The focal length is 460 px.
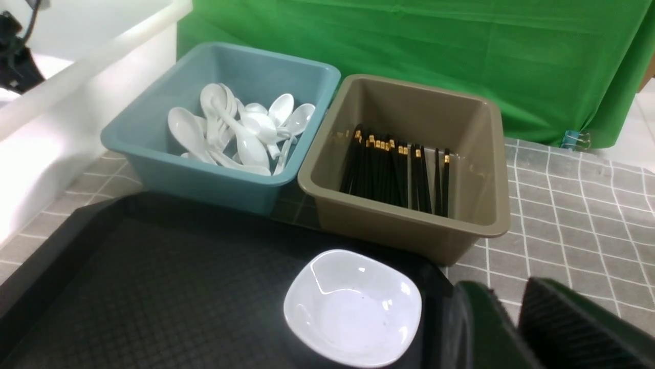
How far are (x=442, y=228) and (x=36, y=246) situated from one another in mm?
430

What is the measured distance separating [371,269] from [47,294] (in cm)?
31.9

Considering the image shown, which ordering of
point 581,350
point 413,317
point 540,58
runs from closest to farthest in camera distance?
point 581,350
point 413,317
point 540,58

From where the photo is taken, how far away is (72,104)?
544 millimetres

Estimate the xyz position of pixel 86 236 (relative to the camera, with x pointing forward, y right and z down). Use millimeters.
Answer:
(495, -265, 45)

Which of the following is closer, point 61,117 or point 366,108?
point 61,117

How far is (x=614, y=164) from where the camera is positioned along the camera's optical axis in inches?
27.38

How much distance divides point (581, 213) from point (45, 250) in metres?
0.633

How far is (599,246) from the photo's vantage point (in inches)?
22.50

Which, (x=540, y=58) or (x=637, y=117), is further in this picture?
(x=637, y=117)

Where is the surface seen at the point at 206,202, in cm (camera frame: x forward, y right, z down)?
(56.1, -15.6, 1.1)

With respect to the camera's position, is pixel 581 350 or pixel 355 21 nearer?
pixel 581 350

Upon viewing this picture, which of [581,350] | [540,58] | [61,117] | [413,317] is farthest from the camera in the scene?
[540,58]

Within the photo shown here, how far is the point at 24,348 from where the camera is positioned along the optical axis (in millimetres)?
419

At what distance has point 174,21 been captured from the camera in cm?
68.3

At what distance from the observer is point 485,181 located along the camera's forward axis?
0.571 m

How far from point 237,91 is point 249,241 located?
1.019ft

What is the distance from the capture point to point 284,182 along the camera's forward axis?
496 millimetres

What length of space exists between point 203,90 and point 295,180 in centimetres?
20.0

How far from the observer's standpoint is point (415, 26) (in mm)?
670

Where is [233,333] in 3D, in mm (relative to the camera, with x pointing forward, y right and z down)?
(442, -98, 133)

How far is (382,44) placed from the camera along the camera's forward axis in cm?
69.8

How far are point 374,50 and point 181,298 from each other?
17.86 inches
